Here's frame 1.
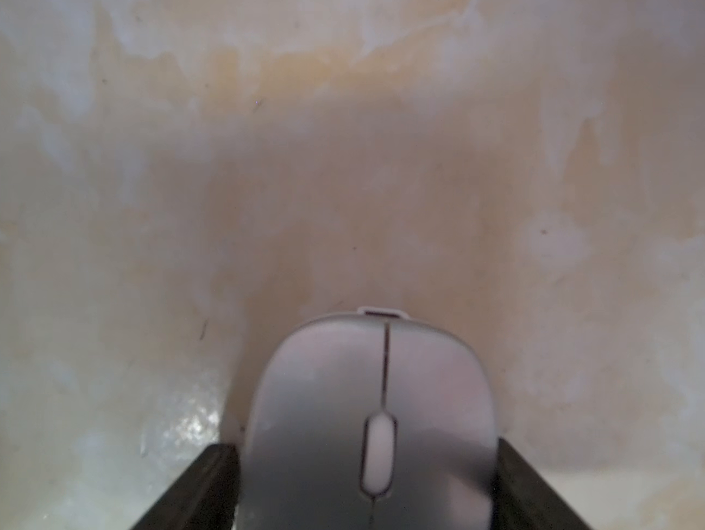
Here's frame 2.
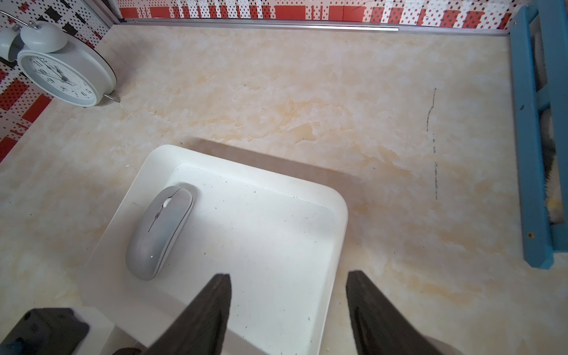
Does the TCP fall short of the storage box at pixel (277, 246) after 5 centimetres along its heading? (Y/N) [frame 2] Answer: Y.
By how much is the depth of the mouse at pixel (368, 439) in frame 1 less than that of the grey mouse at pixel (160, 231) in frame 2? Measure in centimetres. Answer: 16.7 centimetres.
